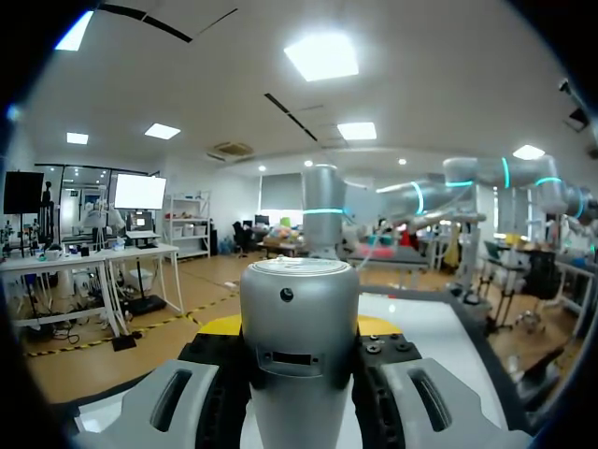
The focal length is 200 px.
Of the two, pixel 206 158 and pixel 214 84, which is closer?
pixel 214 84

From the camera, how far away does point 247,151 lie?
4.23 meters

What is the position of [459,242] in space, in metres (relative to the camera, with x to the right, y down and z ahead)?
(3.380, 0.249, 3.323)

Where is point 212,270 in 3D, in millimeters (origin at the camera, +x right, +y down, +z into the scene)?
(-1774, 772, 3531)

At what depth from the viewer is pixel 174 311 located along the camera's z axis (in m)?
1.75

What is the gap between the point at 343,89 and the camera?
6.313 feet

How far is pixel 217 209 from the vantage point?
5241 mm

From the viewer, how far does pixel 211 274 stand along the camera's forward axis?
3300 millimetres

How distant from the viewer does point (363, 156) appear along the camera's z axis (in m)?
4.08

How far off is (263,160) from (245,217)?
2.19 m

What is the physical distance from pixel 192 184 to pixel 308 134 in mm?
3246

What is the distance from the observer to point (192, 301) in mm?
2090

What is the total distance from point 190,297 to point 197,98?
2670 mm

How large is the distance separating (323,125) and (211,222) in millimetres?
3872

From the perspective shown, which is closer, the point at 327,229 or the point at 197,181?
the point at 327,229

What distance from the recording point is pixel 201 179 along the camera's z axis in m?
4.69

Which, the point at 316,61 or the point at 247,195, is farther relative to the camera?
the point at 247,195
